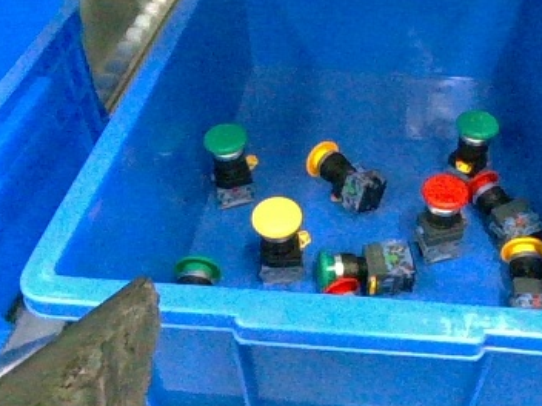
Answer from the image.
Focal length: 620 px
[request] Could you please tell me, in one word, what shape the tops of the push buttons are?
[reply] Round
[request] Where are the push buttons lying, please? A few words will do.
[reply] Inside a blue bin
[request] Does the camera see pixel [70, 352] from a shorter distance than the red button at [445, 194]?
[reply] yes
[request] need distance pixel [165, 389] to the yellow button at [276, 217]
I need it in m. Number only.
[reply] 0.156
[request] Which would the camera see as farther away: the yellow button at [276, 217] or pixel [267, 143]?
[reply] pixel [267, 143]
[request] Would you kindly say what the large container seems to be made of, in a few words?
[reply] Hard plastic
